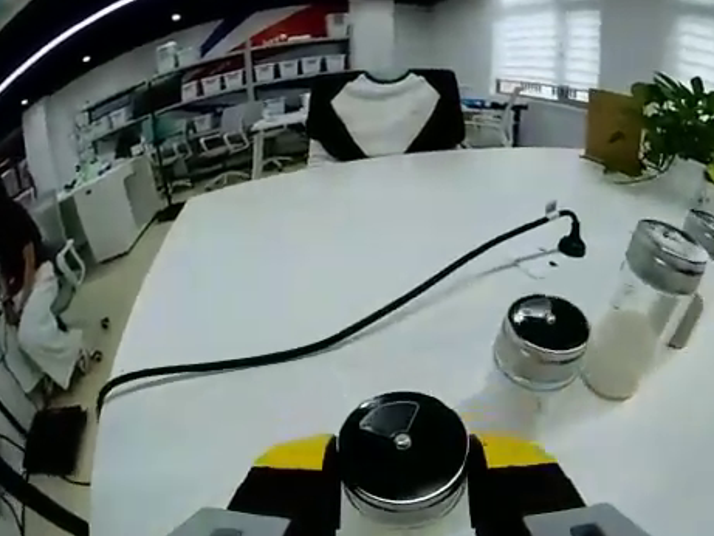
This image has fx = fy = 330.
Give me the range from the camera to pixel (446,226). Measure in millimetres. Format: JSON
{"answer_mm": 425}
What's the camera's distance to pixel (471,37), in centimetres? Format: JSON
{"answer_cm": 334.0}
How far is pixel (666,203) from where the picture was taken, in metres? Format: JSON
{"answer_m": 0.508}
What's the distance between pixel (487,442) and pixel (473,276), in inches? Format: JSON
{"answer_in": 9.9}
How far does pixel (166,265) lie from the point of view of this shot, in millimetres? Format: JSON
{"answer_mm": 421}
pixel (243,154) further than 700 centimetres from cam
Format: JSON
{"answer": false}
